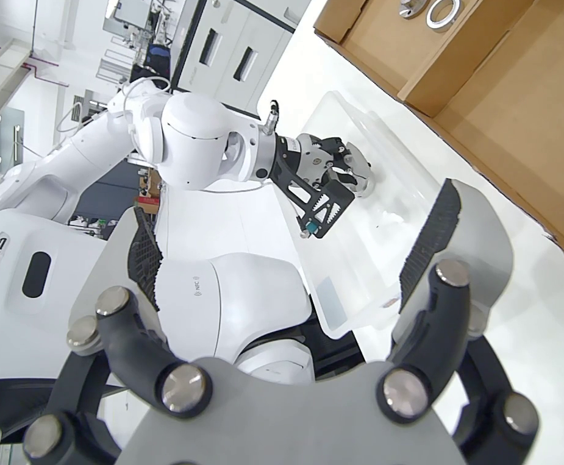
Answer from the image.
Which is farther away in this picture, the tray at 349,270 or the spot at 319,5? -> The spot at 319,5.
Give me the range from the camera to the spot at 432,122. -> 0.336 metres.
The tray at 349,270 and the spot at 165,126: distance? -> 0.337 metres.
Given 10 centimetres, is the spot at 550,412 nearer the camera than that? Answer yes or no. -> No.
